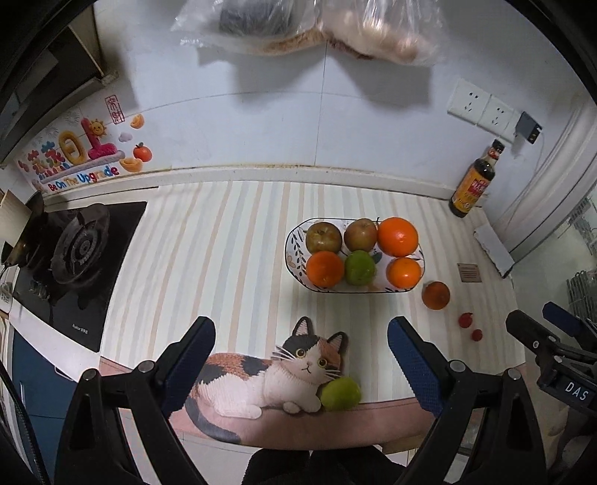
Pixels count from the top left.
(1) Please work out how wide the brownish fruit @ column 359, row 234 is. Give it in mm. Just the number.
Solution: 61
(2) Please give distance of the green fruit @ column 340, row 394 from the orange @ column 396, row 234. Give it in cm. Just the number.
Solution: 28.6
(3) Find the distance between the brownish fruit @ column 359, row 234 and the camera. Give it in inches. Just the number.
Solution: 15.6
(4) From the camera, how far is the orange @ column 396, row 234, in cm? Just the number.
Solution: 39.1
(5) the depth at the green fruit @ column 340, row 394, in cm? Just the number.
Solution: 27.9
